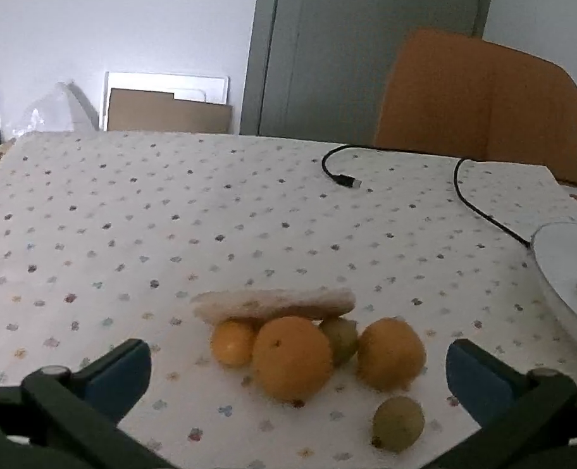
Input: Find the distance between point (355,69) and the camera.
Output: ~166.5 cm.
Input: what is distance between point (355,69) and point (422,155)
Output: ~120.4 cm.
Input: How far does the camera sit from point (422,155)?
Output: ~57.8 cm.
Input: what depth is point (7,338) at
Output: ~23.1 cm.
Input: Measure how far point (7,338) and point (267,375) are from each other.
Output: ~15.1 cm.
